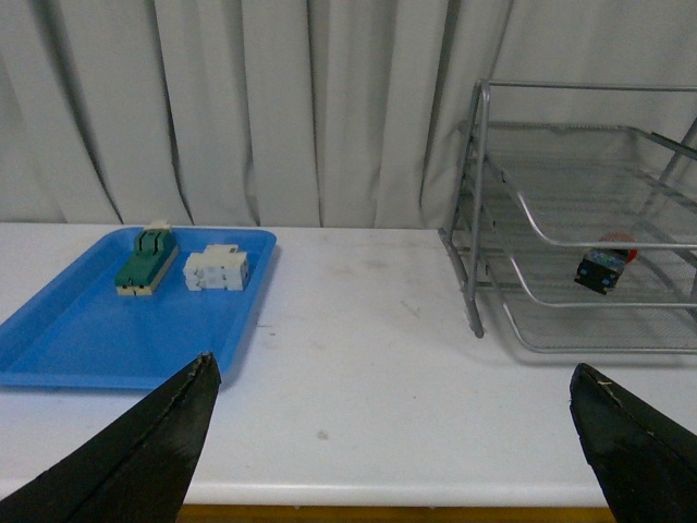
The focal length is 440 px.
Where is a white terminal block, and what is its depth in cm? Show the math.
Location: (216, 268)
Opposite edges: (184, 267), (248, 267)
Size in the image = 248 - 184 = 64 px
Real size ≈ 8.4 cm
Distance from the camera = focal length × real size / size in the image = 440 × 8.4 / 64 = 57.8 cm
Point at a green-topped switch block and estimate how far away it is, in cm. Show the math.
Location: (146, 262)
Opposite edges: (130, 254), (165, 272)
Size in the image = √((165 - 130)² + (272 - 254)²) = 39 px
Real size ≈ 5.3 cm
Distance from the camera = focal length × real size / size in the image = 440 × 5.3 / 39 = 59.8 cm
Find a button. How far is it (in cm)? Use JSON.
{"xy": [604, 265], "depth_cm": 49.0}
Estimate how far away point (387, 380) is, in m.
0.46
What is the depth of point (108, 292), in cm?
58.5
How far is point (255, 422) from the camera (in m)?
0.41
